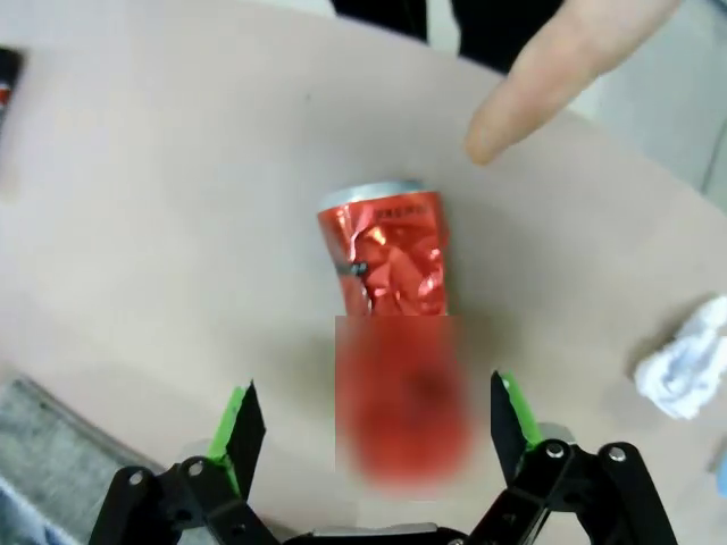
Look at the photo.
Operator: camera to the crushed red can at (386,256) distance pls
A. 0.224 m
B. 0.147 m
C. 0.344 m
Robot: B. 0.147 m
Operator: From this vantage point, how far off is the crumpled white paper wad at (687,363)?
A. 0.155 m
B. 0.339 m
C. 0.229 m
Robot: A. 0.155 m
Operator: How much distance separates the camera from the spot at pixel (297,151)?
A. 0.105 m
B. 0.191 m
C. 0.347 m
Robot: B. 0.191 m
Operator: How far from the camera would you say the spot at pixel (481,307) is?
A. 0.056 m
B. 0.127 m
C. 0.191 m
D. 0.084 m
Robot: C. 0.191 m
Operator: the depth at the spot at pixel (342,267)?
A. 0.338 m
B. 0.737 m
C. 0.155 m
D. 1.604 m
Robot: C. 0.155 m
